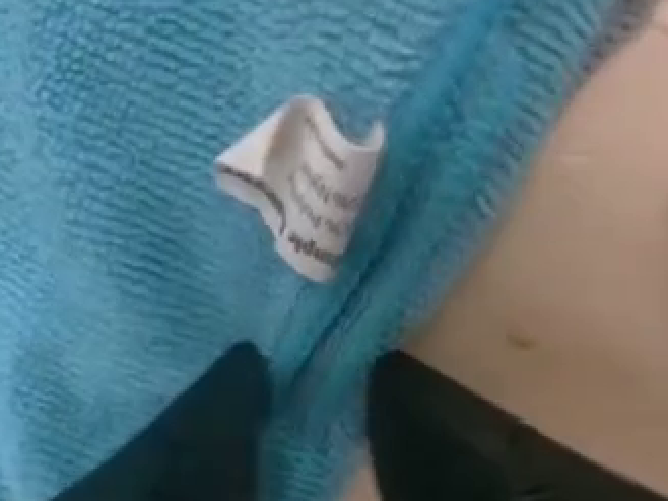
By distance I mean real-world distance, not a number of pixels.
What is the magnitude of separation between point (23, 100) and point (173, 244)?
0.112 ft

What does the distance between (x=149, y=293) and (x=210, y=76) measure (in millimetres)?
35

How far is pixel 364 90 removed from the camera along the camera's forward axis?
9.0 centimetres

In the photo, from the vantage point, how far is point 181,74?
9.5cm

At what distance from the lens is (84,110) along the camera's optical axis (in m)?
0.098

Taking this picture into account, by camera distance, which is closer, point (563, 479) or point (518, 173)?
point (563, 479)

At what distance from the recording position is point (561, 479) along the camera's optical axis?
6.5 cm

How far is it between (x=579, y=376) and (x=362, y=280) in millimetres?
33

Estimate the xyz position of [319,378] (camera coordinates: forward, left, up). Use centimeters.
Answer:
(10.0, 0.2, -1.9)

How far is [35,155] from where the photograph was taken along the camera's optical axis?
10.1 cm

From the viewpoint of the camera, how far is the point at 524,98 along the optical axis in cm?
8.9

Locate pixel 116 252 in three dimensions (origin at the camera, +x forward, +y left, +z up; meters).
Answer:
(0.101, 0.035, 0.000)

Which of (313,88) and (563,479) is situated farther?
(313,88)

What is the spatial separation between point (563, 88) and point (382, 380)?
0.149ft

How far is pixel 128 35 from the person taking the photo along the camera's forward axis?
95mm

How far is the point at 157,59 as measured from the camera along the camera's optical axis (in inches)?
3.75

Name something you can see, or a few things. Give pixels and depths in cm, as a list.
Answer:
- little white label [303,187]: 9.2 cm
